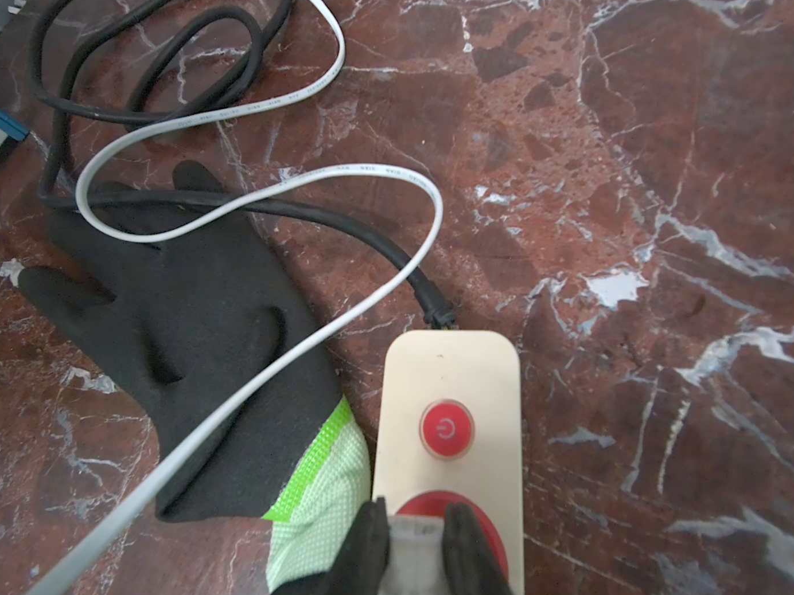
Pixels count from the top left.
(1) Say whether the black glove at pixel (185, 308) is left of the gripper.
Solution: Yes.
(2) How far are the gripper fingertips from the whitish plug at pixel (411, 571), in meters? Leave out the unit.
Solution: 0.019
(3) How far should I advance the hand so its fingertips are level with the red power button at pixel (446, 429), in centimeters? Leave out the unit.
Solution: 2.9
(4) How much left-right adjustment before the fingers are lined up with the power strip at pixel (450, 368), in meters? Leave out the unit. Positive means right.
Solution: 0.012
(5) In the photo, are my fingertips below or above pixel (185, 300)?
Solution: Below.
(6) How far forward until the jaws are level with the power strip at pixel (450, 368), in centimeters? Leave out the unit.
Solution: 4.3
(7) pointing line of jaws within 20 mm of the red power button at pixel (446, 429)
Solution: Yes.
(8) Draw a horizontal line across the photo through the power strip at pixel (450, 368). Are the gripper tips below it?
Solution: Yes.
